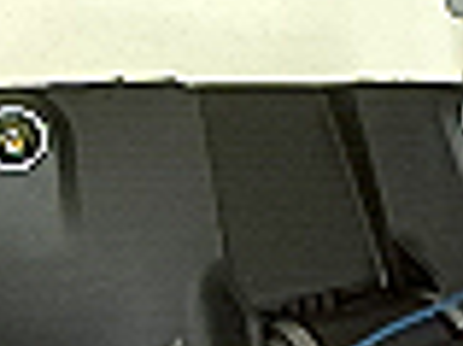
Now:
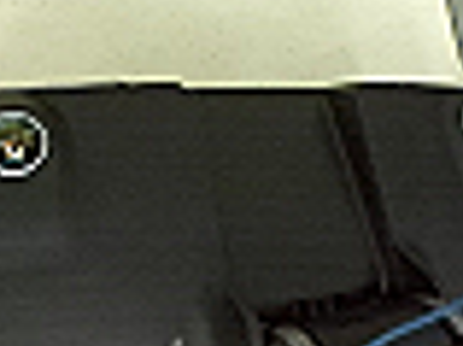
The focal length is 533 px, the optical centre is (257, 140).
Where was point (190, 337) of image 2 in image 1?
[190, 335]
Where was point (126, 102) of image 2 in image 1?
[126, 100]
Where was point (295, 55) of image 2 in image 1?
[295, 52]
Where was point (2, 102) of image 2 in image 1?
[2, 97]
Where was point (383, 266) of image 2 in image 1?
[382, 261]
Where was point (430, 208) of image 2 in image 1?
[429, 204]
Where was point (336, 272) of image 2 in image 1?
[336, 268]
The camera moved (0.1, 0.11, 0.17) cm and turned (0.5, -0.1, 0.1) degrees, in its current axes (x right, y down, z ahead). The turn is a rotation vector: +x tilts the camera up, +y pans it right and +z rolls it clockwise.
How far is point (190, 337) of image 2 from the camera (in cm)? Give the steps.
Match in image 1: (190, 335)
Lens distortion: small
Corrected for the turn = (190, 335) rotated by (-0.5, 0.1, -0.1) degrees = (191, 340)
Disparity in y = 340 - 337 = 3 px, too small to triangulate
Depth by eye ≈ 45.2 cm
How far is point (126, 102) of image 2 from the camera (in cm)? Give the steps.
Match in image 1: (126, 100)
Lens distortion: small
Corrected for the turn = (126, 100) rotated by (-0.5, 0.1, -0.1) degrees = (127, 105)
Disparity in y = 105 - 102 = 3 px, too small to triangulate
Depth by eye ≈ 50.2 cm
